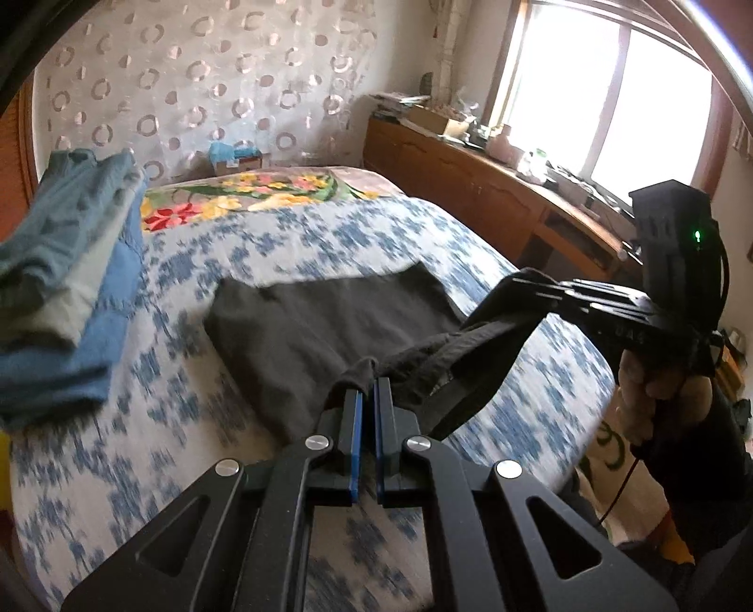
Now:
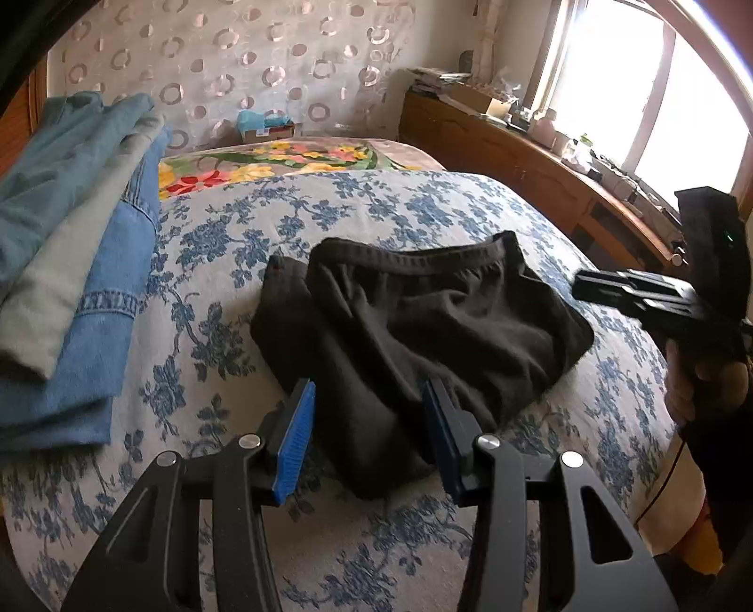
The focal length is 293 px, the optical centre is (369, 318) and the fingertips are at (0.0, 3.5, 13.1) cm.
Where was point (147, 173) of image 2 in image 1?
[133, 216]
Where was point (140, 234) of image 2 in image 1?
[131, 262]
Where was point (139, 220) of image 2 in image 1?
[130, 253]
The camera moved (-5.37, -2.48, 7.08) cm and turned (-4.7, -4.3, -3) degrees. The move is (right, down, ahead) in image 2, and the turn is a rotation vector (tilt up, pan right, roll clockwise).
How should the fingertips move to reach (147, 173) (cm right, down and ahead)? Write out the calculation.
In image 1: (133, 216)
Lens distortion: too large to triangulate
Depth ≈ 14.8 cm
Right of the camera ≈ -16.3 cm
Down from the camera ≈ -10.6 cm
Offset = (right, down, depth) − fingertips = (-16.3, -10.6, 14.8) − (0.0, 3.5, 13.1) = (-16.3, -14.1, 1.7) cm
Between the fingers? no
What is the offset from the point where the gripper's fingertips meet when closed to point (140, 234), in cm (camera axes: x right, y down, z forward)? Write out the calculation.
In image 1: (131, 262)
Lens distortion: too large to triangulate
Depth ≈ 13.4 cm
Right of the camera ≈ -14.1 cm
Down from the camera ≈ -5.2 cm
Offset = (right, down, depth) − fingertips = (-14.1, -5.2, 13.4) − (0.0, 3.5, 13.1) = (-14.1, -8.7, 0.3) cm
Between the fingers? no
